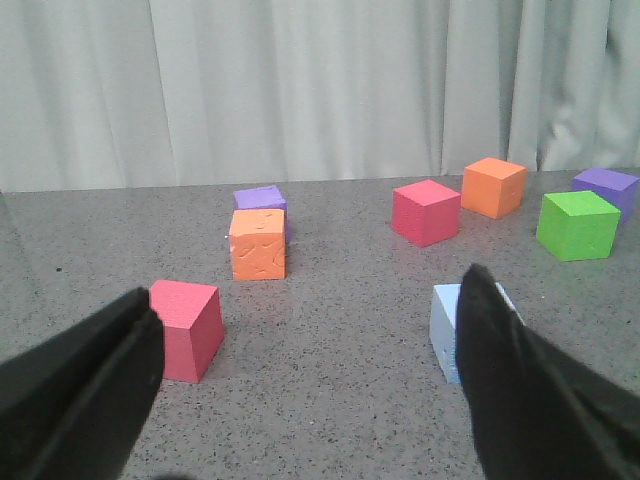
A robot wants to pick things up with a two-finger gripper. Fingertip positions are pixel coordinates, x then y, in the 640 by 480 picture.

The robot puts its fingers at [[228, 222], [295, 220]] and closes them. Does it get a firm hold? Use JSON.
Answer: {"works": true}

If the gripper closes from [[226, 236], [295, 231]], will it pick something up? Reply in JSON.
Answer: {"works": true}

